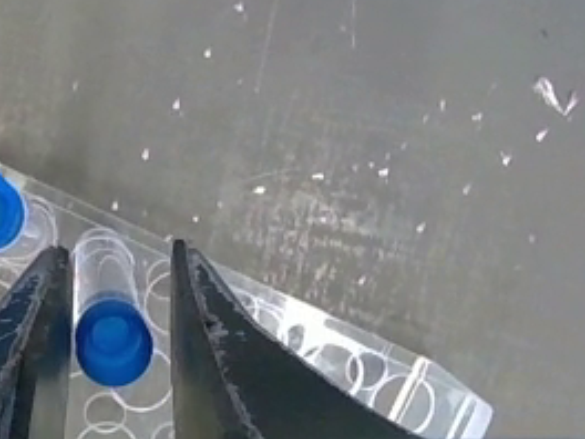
- In this photo, does the surface at (x=198, y=331) lie less than 60 mm from the point the shot was taken from?
- Nope
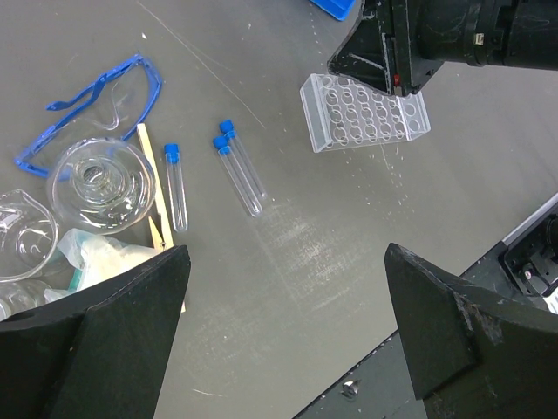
- In this photo, does the surface at (x=500, y=72) lie less than 200 mm from the point the shot was taken from?
- Nope
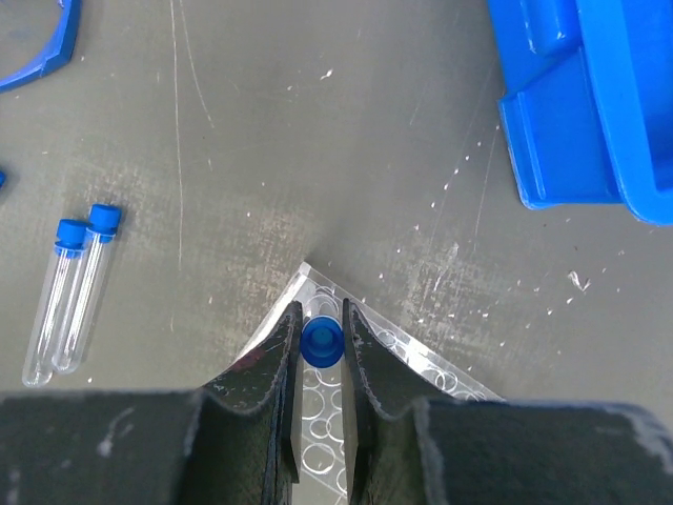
- In this photo, does the surface at (x=557, y=177) lie less than 300 mm from the point the shot was taken from?
- Yep
